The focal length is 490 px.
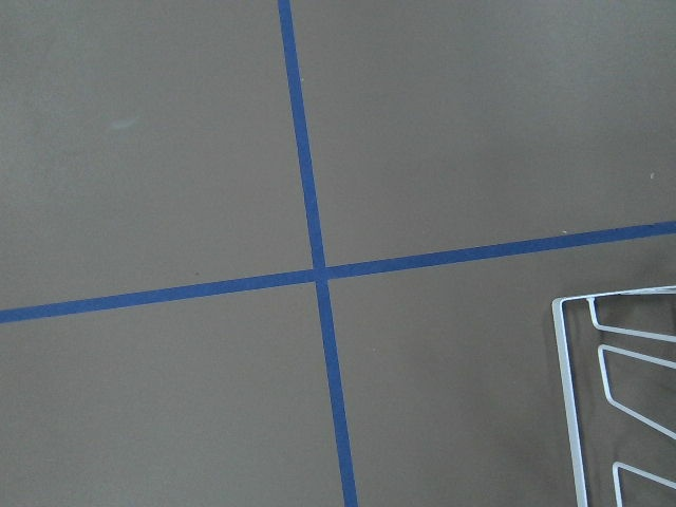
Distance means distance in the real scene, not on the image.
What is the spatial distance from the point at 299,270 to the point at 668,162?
0.31m

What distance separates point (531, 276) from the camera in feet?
1.28

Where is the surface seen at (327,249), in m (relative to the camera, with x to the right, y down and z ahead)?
(-0.008, -0.005, 0.393)

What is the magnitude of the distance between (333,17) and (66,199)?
0.26 metres

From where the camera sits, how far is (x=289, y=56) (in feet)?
1.33

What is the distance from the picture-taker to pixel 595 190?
0.40 m

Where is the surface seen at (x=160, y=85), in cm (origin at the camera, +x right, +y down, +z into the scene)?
(-14.6, -14.0, 40.3)

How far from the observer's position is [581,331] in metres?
0.39

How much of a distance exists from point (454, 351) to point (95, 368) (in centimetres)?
28.4

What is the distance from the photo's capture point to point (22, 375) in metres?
0.39

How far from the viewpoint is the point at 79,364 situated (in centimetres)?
38.7

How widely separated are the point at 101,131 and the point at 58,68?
0.07 metres

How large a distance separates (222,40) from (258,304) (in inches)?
8.66

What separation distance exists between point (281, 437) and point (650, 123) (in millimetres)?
390

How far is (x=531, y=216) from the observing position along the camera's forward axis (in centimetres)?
39.3

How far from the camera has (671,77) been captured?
0.40 m

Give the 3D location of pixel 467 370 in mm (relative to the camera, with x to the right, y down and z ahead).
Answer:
(101, 90, 384)

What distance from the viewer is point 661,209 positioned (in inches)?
15.48
